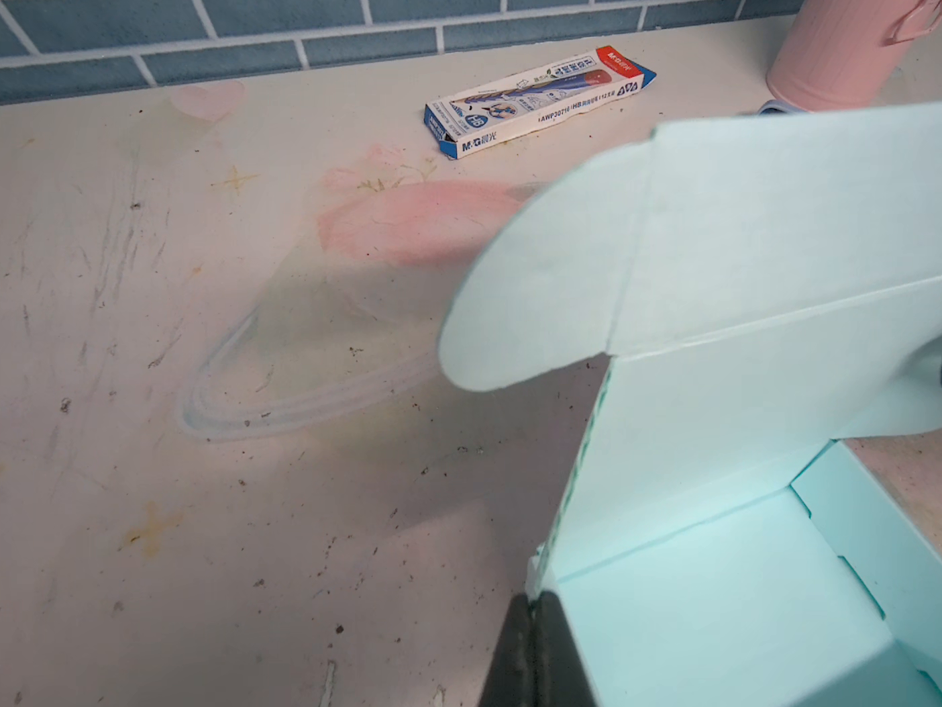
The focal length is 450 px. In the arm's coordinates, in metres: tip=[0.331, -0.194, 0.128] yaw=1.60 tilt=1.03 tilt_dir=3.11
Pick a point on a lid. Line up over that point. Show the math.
Lid: pixel (810, 228)
Spot straight below the gripper: (498, 638)
Offset right in the image ≈ 0.047 m
Offset up in the image ≈ 0.055 m
Image right, in the arm's axes = (cos(yaw), sin(yaw)) = (cos(1.60), sin(1.60)) = (-0.029, 1.000)
Image up, in the arm's axes = (-sin(yaw), cos(yaw)) = (-1.000, -0.029)
Move = offset right · image right + offset up · image up = 0.047 · (-0.029, 1.000) + 0.055 · (-1.000, -0.029) = (-0.056, 0.045) m
Target = tip + move = (0.331, -0.194) + (-0.056, 0.045) = (0.275, -0.149) m
Distance to move = √((-0.056)² + 0.045²) = 0.072 m
Already lined up (within 0.02 m)? 0.072 ≥ 0.02, so no
